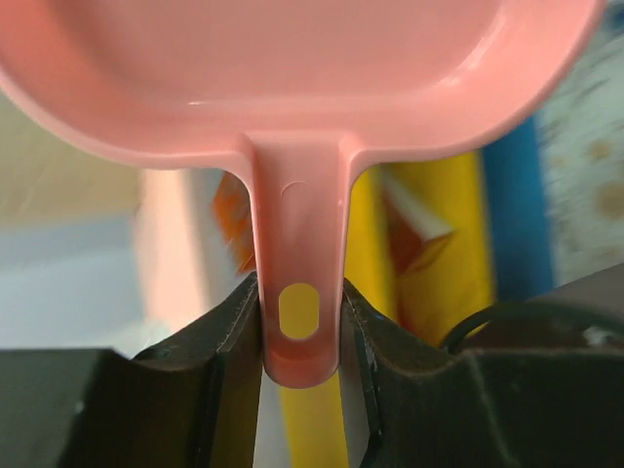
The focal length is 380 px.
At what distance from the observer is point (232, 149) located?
93 mm

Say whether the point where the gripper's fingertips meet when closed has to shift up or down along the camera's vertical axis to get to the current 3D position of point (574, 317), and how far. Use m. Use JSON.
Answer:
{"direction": "down", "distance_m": 0.025}

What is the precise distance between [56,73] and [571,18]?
12.4 cm

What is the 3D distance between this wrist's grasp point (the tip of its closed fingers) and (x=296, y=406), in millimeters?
207

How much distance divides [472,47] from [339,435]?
32.2 cm

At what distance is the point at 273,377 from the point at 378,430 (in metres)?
0.07

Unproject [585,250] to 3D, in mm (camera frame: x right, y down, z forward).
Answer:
(301, 13, 405)

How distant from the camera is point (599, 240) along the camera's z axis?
1.289 ft

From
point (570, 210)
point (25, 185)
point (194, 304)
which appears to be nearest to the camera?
point (194, 304)

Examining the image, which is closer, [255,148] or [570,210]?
[255,148]

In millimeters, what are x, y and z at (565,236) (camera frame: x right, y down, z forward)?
(289, -1, 419)

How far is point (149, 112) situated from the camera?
106 mm

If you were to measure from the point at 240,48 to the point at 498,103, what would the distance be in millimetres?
70

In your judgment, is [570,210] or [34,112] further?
[570,210]

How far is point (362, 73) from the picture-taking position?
0.11m

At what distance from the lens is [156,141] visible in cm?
9.7

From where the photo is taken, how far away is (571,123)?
39.5 centimetres

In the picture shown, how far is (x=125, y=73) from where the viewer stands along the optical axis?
0.337 feet

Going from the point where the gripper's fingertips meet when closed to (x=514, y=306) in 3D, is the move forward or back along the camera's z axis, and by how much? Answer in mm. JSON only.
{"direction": "forward", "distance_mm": 80}

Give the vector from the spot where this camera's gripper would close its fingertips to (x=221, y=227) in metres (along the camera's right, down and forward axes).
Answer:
(-0.049, -0.024, 0.086)

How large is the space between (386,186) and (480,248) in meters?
0.11

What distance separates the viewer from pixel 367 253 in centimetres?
27.8

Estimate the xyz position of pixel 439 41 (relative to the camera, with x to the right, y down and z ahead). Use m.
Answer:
(0.038, -0.055, 0.106)

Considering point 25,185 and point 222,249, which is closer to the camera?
point 222,249

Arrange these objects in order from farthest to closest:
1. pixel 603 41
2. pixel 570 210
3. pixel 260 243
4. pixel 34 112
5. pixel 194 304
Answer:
1. pixel 570 210
2. pixel 603 41
3. pixel 194 304
4. pixel 260 243
5. pixel 34 112

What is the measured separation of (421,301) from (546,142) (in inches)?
8.81

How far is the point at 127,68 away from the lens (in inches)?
4.03
